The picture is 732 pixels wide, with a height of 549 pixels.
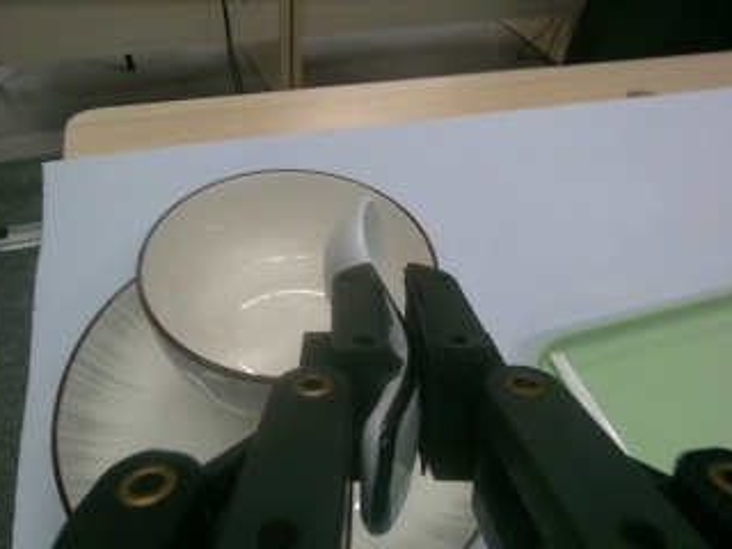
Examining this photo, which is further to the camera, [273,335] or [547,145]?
[547,145]

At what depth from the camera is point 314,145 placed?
36.0 centimetres

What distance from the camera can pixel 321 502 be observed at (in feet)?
0.169

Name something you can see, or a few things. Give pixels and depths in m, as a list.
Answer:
- white spoon (385,438): 0.077 m

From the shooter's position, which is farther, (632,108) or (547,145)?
(632,108)

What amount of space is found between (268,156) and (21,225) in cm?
111.0

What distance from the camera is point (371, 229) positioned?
136 millimetres

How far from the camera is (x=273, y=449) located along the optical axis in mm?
59

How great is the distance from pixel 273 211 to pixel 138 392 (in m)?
0.101

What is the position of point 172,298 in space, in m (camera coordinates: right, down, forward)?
(-0.087, 0.011, 0.219)

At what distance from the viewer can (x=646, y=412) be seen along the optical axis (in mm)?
247

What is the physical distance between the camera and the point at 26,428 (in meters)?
0.210

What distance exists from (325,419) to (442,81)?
488mm

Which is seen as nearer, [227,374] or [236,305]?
[227,374]

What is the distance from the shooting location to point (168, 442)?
0.666ft

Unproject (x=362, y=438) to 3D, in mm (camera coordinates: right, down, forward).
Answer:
(-1, 26, 78)

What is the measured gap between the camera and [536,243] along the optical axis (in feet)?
1.054

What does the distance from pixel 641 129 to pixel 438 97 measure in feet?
0.584
